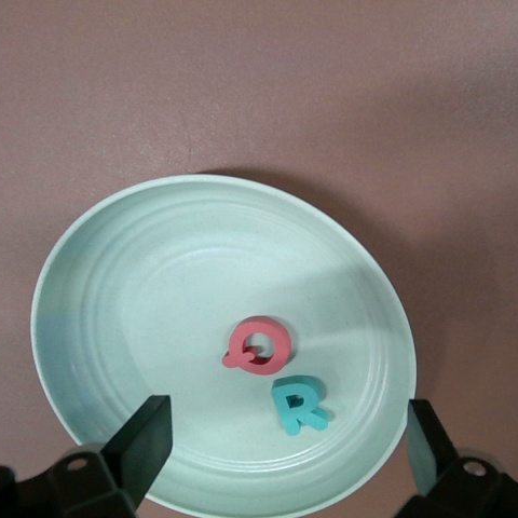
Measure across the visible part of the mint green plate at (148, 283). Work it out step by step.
Actual span ≈ 19.5 cm
Edge pixels: (70, 226), (380, 466)
Span in the image = sqrt((380 - 70)^2 + (466 - 226)^2) = 392 px
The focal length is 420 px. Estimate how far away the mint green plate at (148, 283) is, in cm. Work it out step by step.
Distance from the camera = focal length * actual span / span in the image = 420 * 19.5 / 392 = 20.9 cm
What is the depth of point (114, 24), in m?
0.194
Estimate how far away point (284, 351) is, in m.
0.222
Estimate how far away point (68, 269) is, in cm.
21.4
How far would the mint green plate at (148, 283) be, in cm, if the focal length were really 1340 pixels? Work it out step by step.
Distance from the camera = focal length * actual span / span in the image = 1340 * 19.5 / 392 = 66.7 cm
